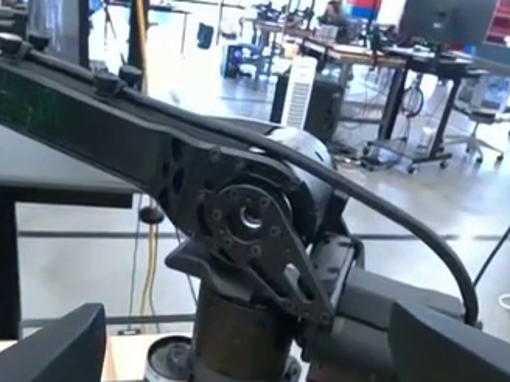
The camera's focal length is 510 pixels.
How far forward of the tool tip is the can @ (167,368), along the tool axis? 25.8 cm
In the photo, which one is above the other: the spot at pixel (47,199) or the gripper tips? the spot at pixel (47,199)
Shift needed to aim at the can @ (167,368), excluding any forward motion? 4.6 cm left, 19.6 cm down
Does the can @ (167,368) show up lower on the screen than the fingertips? yes
